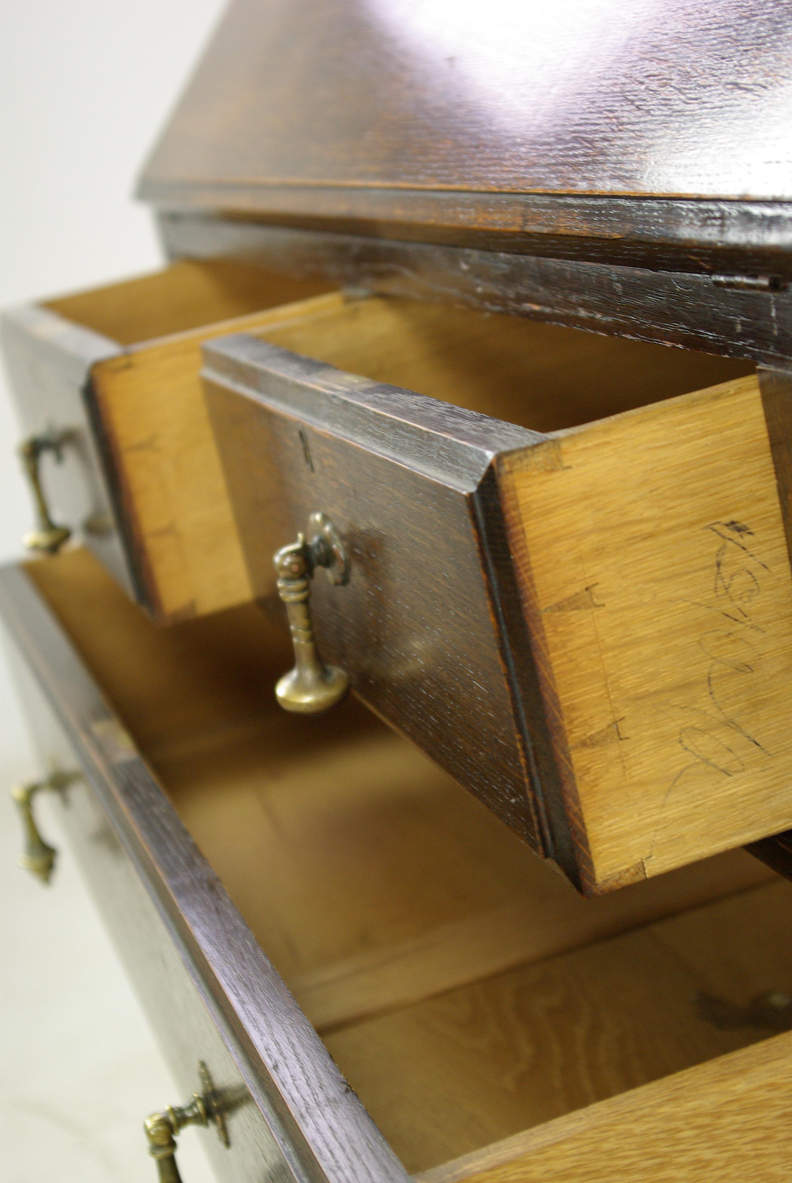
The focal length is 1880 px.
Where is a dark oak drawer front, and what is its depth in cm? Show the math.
Location: (393, 554)
Opposite edges: (251, 337), (539, 848)
Size in the image = sqrt((539 - 251)^2 + (848 - 337)^2) = 587 px
Physical size ≈ 16.6 cm
Depth = focal length * physical size / size in the image = 1880 * 16.6 / 587 = 53.2 cm
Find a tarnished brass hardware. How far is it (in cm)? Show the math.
Location: (296, 594)
Opposite edges: (308, 712), (313, 514)
Size in the image = sqrt((313 - 308)^2 + (712 - 514)^2) = 198 px
Physical size ≈ 6.1 cm
Depth = focal length * physical size / size in the image = 1880 * 6.1 / 198 = 57.9 cm
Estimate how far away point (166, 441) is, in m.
0.73
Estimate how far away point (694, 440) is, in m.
0.48
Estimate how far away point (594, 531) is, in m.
0.47
